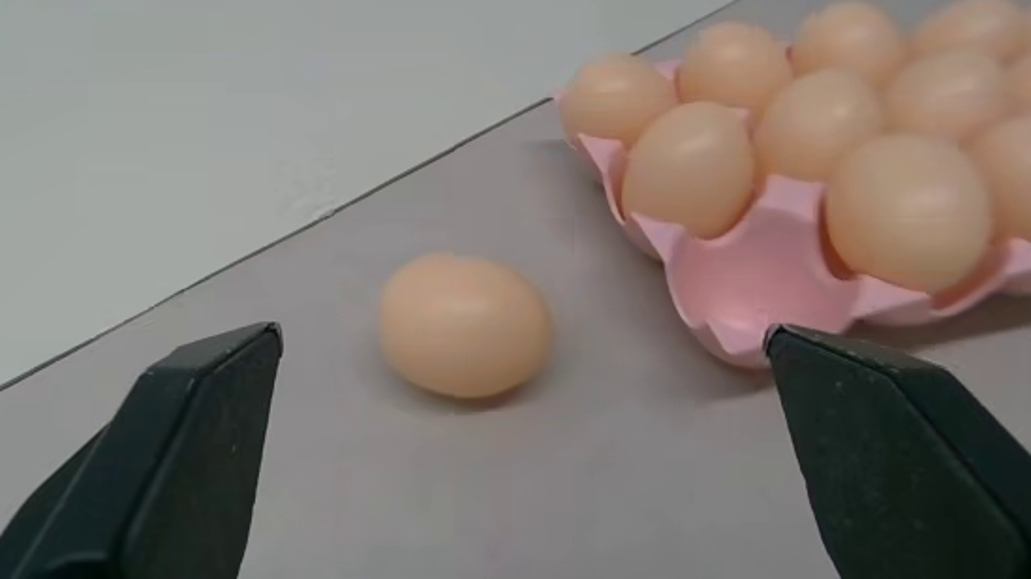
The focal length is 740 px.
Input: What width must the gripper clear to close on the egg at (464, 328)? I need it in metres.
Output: 0.047 m.
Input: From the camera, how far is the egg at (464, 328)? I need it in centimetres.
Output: 18.8 cm.
